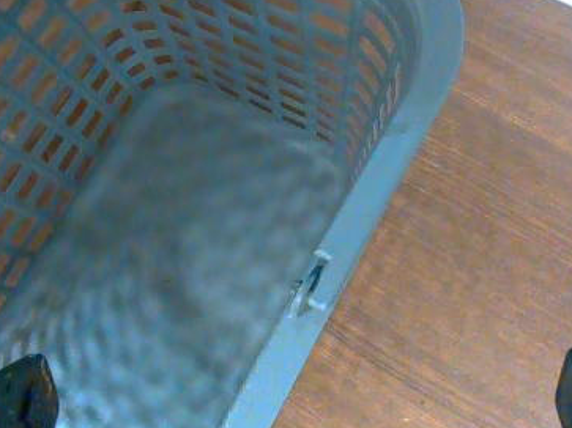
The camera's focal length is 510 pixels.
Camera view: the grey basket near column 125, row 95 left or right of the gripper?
My answer: left.
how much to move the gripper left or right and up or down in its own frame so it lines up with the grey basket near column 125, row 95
Go 17.4 cm left and 5.0 cm down.
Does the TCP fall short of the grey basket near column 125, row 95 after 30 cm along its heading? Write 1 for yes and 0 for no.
1
